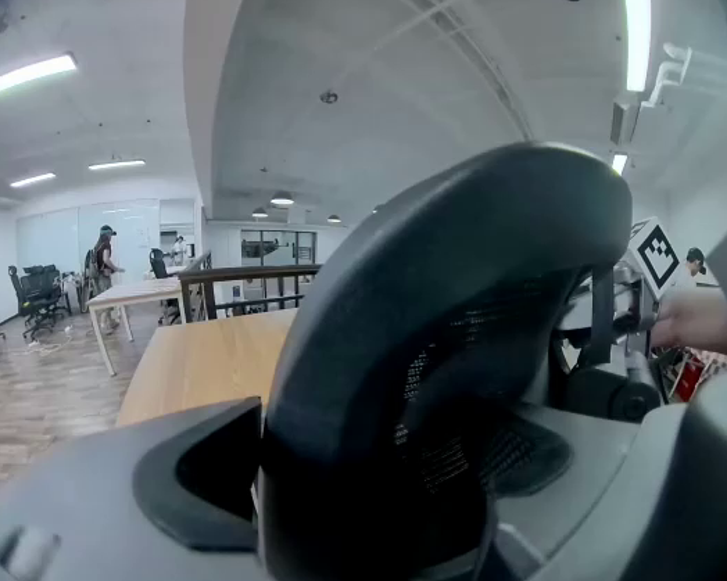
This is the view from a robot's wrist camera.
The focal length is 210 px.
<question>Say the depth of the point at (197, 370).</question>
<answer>Depth: 58.9 cm.</answer>
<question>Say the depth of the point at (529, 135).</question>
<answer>Depth: 254.8 cm.</answer>
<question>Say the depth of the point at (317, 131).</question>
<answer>Depth: 351.8 cm.</answer>
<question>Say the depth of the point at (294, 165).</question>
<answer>Depth: 497.0 cm.</answer>
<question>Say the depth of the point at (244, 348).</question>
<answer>Depth: 79.2 cm.</answer>
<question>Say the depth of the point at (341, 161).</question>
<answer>Depth: 486.3 cm.</answer>
